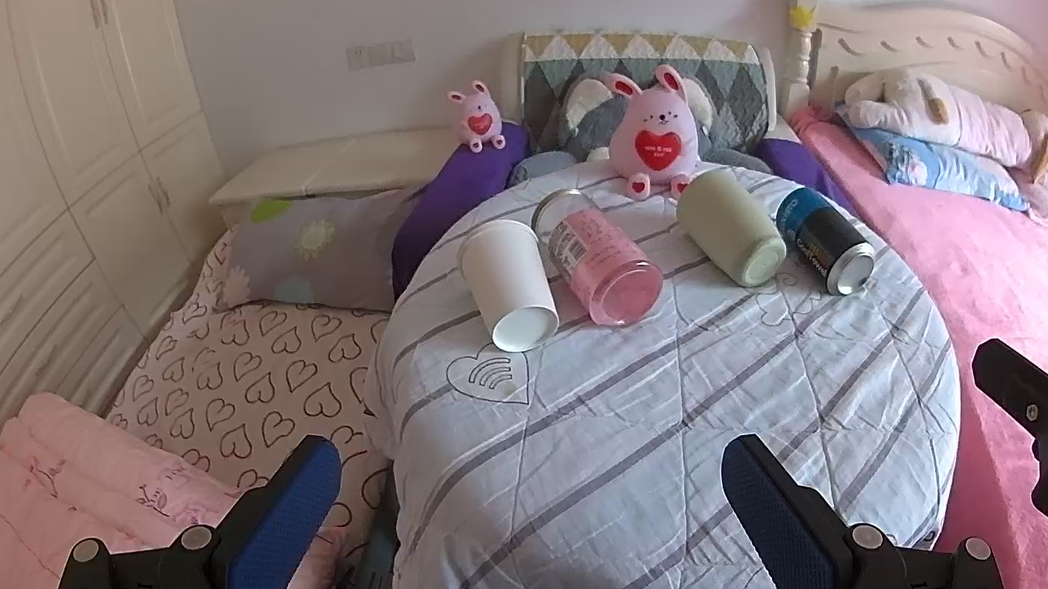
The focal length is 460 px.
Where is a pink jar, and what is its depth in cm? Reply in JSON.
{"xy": [602, 264], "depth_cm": 35.1}
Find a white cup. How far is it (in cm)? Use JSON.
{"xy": [502, 271], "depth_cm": 35.7}
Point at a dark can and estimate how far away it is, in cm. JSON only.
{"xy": [809, 220], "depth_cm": 39.8}
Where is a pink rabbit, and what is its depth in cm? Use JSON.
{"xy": [652, 146], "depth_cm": 52.3}
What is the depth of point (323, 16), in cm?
125.5
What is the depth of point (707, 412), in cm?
31.1
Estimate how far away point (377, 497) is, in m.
0.75
